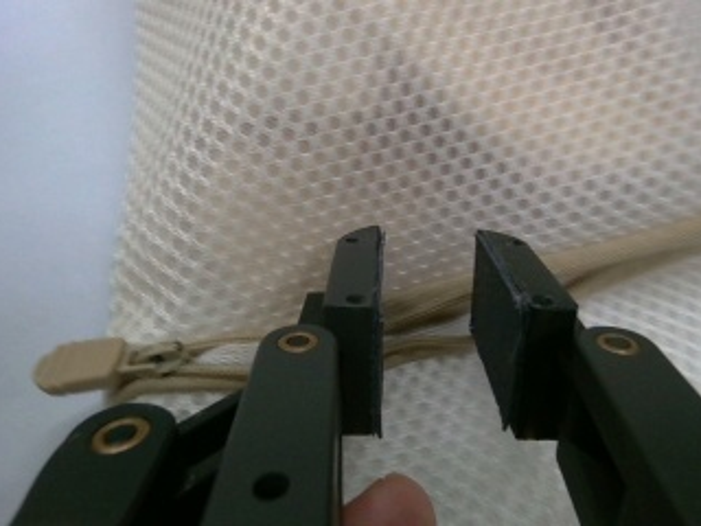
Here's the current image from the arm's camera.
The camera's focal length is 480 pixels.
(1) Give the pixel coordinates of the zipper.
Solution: (684, 231)
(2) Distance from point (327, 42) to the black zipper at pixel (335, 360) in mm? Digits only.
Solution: no black zipper in view
